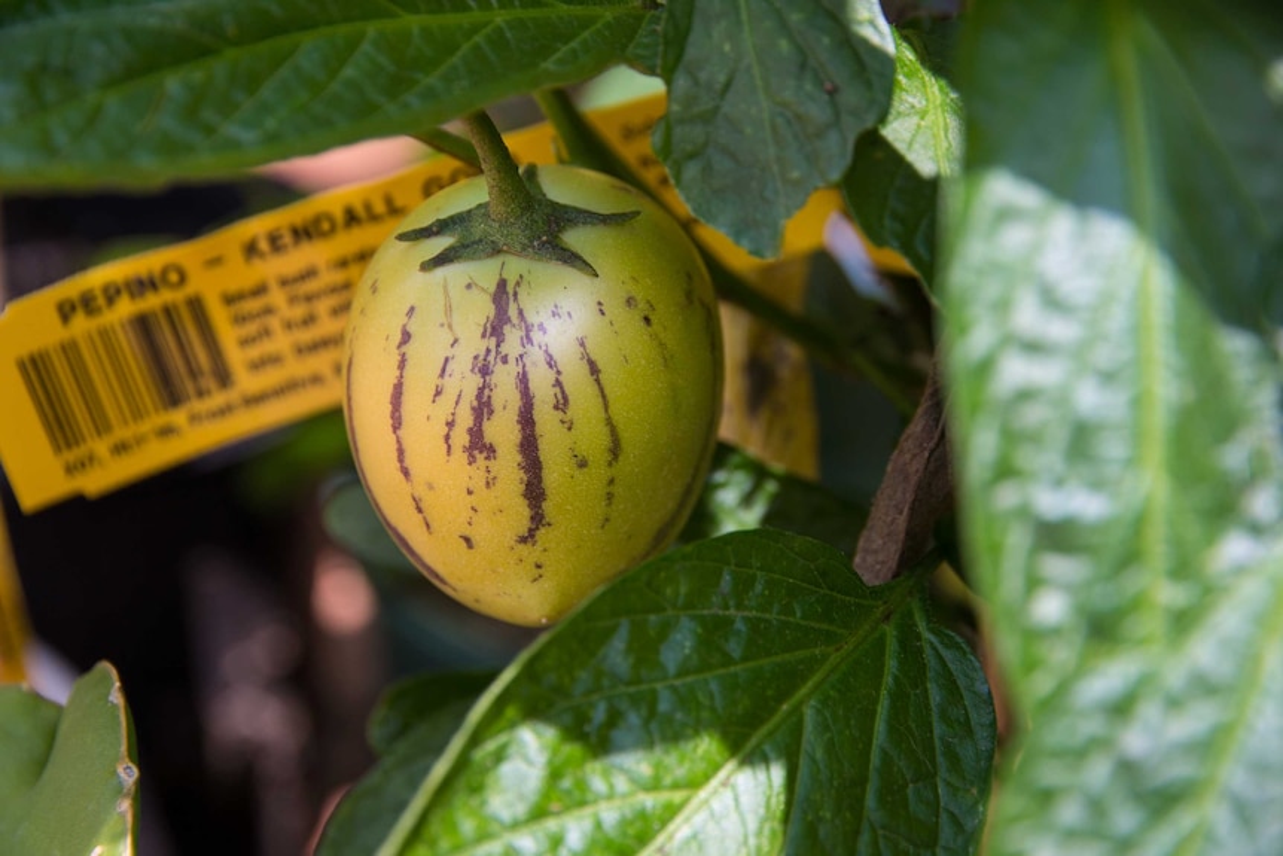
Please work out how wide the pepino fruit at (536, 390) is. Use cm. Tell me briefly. For the pepino fruit at (536, 390), the width is 6.0 cm.
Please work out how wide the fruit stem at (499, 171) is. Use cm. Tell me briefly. For the fruit stem at (499, 171), the width is 0.5 cm.
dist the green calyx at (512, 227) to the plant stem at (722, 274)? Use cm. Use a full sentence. Going straight from the green calyx at (512, 227) to the plant stem at (722, 274) covers 8.5 cm.
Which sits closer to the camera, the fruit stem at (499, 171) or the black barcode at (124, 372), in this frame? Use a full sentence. Of the fruit stem at (499, 171) and the black barcode at (124, 372), the one in front from the camera's view is the fruit stem.
